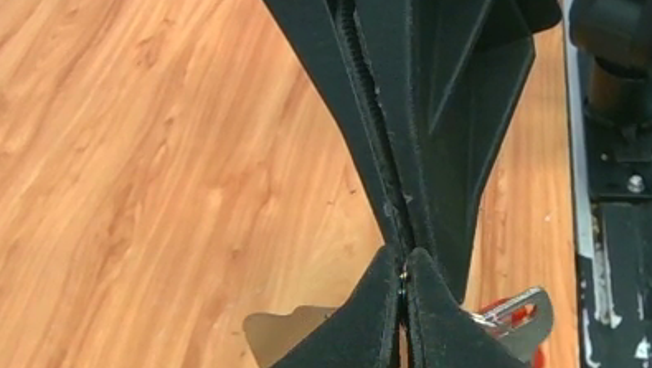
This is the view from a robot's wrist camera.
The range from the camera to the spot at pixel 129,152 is 671 millimetres.
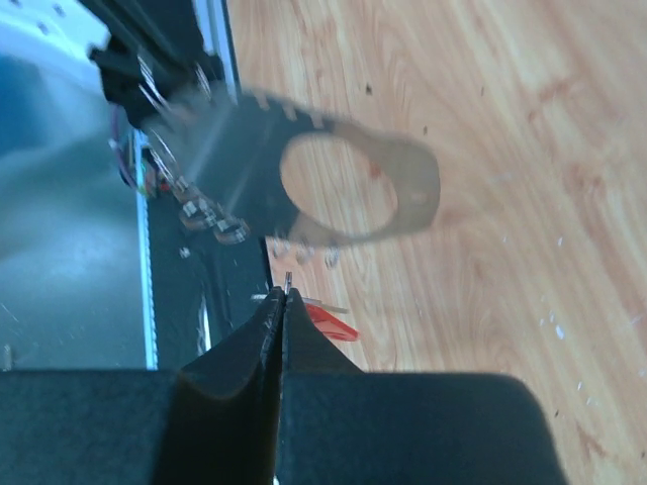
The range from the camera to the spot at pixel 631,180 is 348 millimetres.
